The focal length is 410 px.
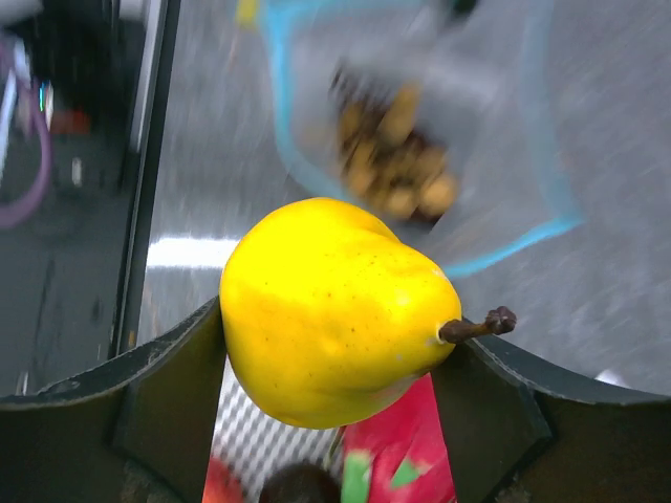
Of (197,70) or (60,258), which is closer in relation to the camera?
(60,258)

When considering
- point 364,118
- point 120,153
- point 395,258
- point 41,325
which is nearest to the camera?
point 395,258

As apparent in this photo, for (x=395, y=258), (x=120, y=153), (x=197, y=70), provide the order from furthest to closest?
(x=197, y=70)
(x=120, y=153)
(x=395, y=258)

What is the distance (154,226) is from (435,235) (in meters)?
0.275

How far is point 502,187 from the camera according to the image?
0.445 metres

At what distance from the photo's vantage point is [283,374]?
11.2 centimetres

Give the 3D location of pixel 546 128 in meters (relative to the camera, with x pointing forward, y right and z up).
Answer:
(0.470, 0.247, 0.144)

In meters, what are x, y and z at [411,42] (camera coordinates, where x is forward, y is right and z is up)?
(0.469, 0.090, 0.242)

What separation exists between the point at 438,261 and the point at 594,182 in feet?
0.710

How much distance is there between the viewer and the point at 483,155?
45.0cm

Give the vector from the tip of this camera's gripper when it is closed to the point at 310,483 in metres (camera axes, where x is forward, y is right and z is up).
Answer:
(0.153, -0.015, -0.151)

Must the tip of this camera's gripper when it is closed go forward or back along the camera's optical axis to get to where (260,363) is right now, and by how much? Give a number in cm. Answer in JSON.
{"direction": "back", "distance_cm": 3.3}

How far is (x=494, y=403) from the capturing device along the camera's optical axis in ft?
0.282

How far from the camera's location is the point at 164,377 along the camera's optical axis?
88 mm

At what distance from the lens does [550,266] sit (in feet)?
1.418

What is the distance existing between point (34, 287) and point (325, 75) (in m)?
0.348

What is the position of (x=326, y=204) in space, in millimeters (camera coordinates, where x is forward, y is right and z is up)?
(135, -2, 16)

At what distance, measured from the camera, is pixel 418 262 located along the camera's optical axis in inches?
4.25

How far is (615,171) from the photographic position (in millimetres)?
471

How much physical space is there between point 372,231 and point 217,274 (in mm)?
282

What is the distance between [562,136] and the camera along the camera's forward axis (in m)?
0.471

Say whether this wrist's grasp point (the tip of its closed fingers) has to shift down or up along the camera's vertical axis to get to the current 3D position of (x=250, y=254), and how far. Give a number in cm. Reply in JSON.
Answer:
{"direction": "up", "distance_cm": 2.0}

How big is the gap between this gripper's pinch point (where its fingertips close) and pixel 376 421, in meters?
0.178

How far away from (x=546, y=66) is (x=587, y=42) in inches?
2.91

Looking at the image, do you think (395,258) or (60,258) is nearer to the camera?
(395,258)

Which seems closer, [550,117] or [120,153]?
[120,153]

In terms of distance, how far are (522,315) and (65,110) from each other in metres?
0.487
